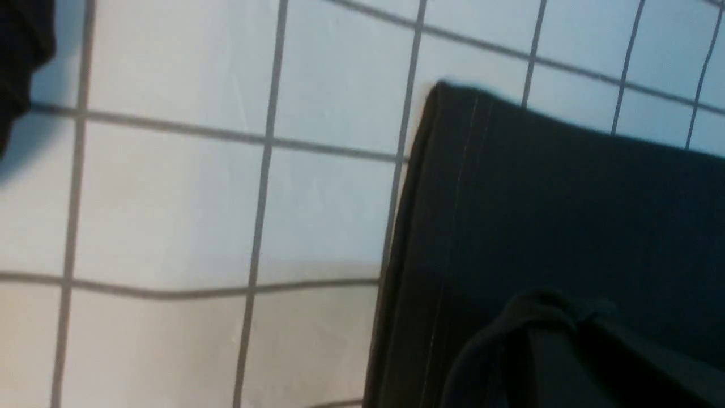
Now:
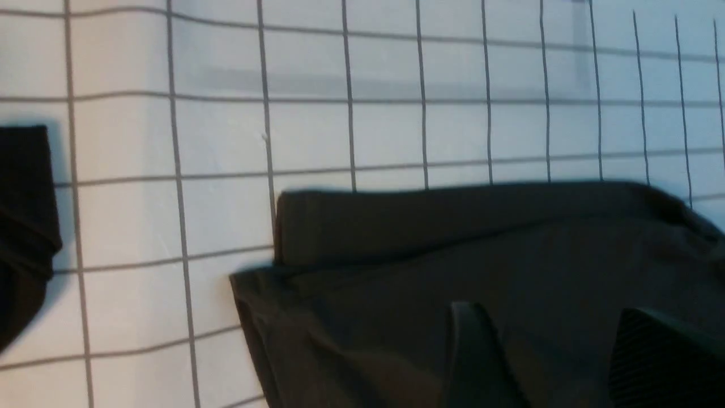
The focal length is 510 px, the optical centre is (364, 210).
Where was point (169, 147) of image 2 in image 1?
out of view
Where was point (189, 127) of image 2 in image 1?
out of view
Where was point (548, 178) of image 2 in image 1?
out of view
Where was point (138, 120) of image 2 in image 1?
out of view
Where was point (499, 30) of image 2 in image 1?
out of view
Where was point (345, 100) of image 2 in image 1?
out of view
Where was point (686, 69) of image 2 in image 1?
out of view
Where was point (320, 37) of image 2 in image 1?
out of view
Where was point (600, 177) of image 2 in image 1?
out of view
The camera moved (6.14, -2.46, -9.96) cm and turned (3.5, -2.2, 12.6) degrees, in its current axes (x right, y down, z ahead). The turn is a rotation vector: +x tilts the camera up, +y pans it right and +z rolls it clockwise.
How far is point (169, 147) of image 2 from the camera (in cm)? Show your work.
In image 1: out of view, so can't triangulate
Depth by eye ≈ 22.7 cm
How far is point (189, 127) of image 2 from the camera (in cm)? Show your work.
In image 1: out of view, so can't triangulate
Depth by eye ≈ 23.0 cm
